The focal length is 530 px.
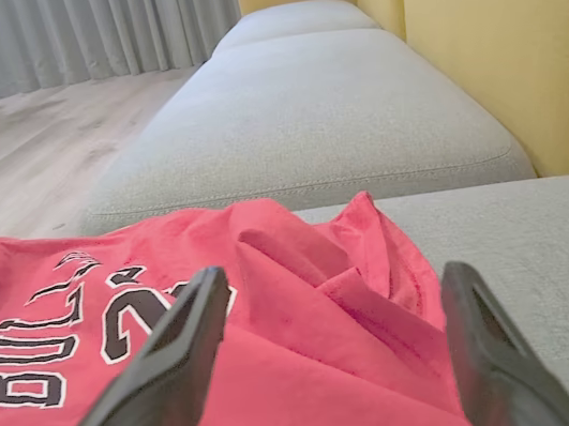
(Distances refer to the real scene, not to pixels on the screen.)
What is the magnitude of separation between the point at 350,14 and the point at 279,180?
4.814ft

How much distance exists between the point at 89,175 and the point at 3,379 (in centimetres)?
166.7

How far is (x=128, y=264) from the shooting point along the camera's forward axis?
0.359 metres

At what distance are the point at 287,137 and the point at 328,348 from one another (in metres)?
0.457

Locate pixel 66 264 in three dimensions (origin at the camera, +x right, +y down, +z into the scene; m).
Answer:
(-0.146, 0.035, 0.366)

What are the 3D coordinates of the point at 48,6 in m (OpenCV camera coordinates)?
(-1.492, -1.309, 3.523)

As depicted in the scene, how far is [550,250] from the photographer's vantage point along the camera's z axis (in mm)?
310

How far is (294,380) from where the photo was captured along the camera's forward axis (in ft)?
0.695

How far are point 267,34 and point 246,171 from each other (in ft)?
3.839

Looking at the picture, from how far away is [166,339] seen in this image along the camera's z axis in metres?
0.092

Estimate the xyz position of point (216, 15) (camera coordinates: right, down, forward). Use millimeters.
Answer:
(-428, -1268, 3497)

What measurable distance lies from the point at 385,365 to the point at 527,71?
1.768 ft

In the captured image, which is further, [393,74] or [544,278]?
[393,74]

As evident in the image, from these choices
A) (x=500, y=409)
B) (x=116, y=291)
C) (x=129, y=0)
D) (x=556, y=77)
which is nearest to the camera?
(x=500, y=409)

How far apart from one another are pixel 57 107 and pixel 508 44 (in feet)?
9.305

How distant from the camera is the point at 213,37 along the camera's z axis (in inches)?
139.65

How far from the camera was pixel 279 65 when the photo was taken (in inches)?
41.60

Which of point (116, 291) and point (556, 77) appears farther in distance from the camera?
point (556, 77)

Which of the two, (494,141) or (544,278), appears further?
(494,141)

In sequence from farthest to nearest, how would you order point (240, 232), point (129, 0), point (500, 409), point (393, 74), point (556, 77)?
point (129, 0)
point (393, 74)
point (556, 77)
point (240, 232)
point (500, 409)

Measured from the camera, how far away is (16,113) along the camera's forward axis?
3.053 meters

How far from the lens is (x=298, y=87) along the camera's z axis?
0.853 metres

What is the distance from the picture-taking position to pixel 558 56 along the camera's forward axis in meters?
0.553
